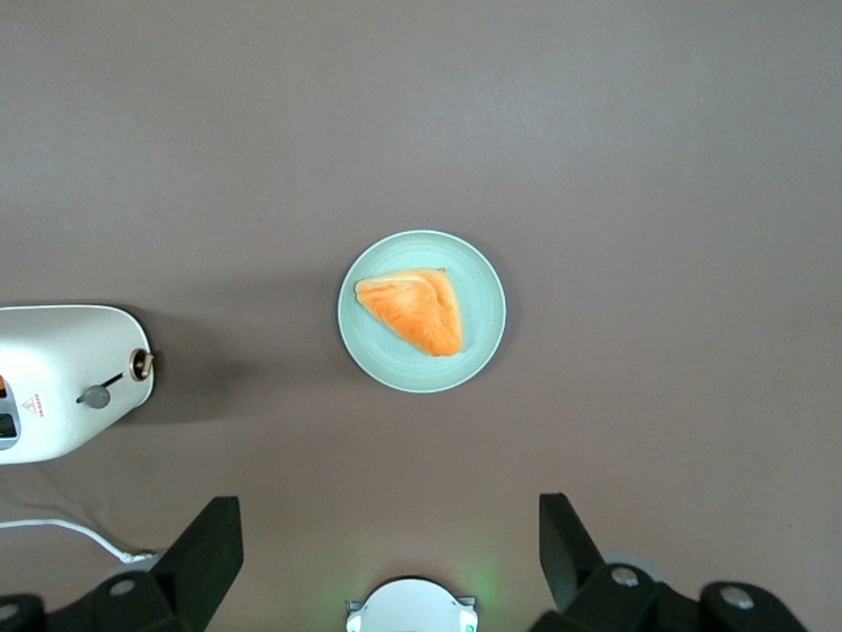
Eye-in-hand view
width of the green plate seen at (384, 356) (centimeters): 20.0
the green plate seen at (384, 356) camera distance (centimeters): 62.7
